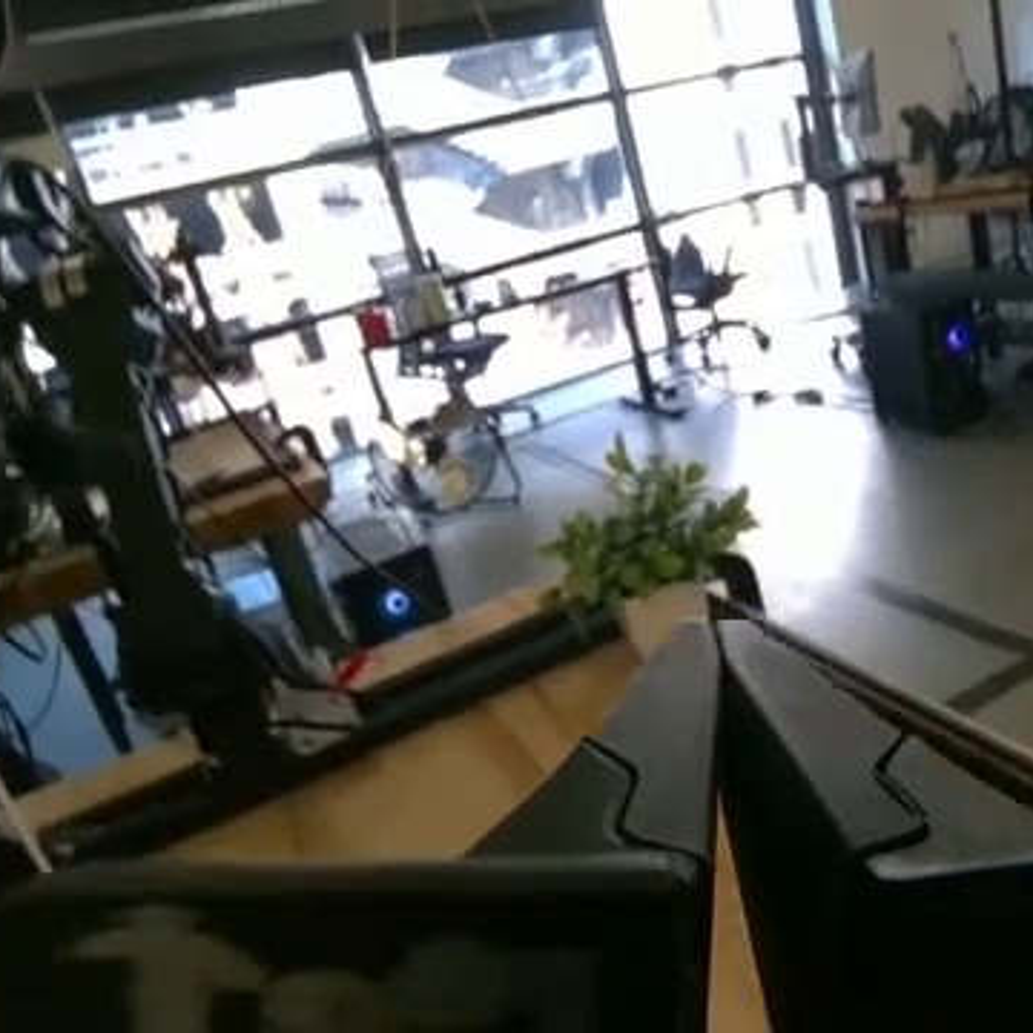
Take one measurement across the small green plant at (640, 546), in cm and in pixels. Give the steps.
Physical span ≈ 13.5 cm
Edges: (600, 606), (698, 463)
Apparent span = √((698 − 600)² + (606 − 463)²) = 173 px
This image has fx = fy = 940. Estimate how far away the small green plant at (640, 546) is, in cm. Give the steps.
Distance from the camera = focal length × physical span ÷ apparent span = 940 × 13.5 ÷ 173 = 73.4 cm
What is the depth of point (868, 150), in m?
4.278
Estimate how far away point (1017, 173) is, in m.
3.328
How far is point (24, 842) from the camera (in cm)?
60.3
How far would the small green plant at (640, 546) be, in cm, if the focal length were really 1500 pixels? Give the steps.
Distance from the camera = focal length × physical span ÷ apparent span = 1500 × 13.5 ÷ 173 = 117.1 cm
